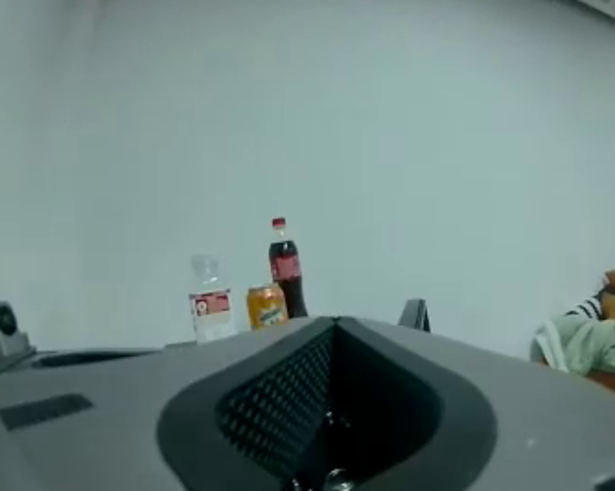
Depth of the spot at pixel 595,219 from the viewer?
Roughly 103.5cm.
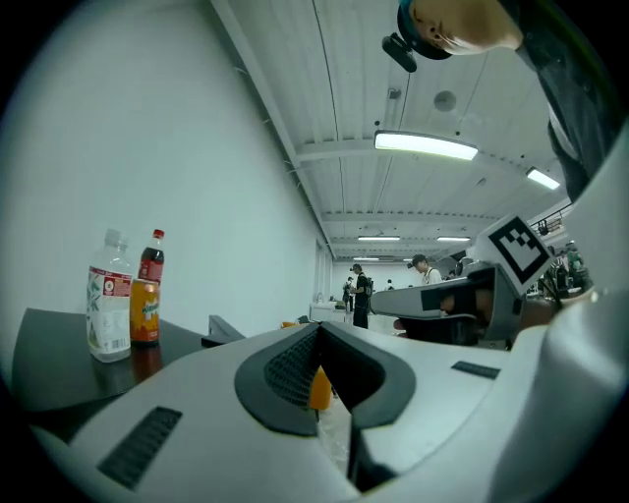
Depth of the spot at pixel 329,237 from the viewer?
Roughly 445.4cm.
